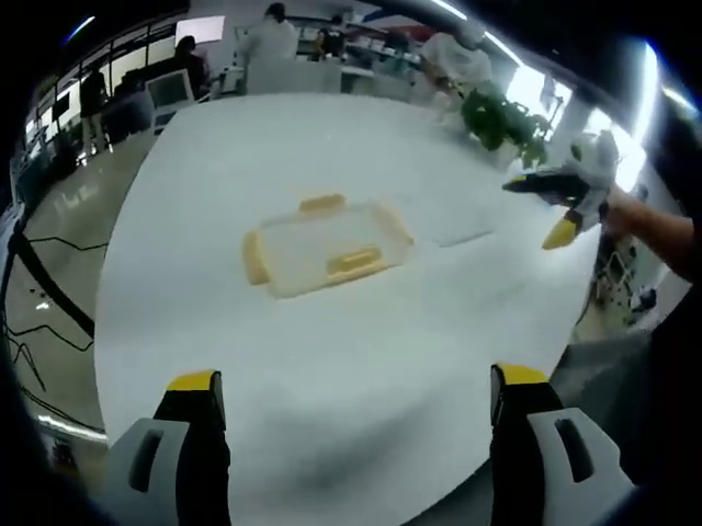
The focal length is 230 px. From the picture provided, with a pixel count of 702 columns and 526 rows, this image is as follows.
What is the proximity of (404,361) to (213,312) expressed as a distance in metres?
0.192

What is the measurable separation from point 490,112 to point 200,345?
92.5 centimetres

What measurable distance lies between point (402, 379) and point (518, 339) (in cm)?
18.1

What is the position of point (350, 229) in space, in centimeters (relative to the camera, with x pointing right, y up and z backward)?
(-0.9, 4.4, -30.0)

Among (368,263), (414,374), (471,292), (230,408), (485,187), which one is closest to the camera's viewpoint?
(230,408)

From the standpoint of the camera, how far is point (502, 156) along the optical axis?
62.7 centimetres

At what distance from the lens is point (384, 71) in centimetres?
313.8

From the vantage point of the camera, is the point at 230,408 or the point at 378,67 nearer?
the point at 230,408

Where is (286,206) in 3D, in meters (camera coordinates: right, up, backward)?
(-0.098, 0.079, -0.304)

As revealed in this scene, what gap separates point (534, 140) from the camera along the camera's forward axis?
1.864ft

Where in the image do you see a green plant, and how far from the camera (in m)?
[499,118], 0.553 m

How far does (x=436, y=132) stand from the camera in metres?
0.744

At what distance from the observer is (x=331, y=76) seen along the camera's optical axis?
80.6 centimetres

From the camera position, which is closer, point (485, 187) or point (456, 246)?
point (456, 246)

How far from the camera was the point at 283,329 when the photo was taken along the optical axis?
0.664 ft

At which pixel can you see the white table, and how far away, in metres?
[329, 362], 0.193 metres

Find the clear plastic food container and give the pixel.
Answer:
(326, 247)

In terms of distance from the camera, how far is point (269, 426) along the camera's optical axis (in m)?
0.145

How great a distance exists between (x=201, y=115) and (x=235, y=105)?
133 mm

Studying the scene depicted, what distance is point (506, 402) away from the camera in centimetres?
6.3
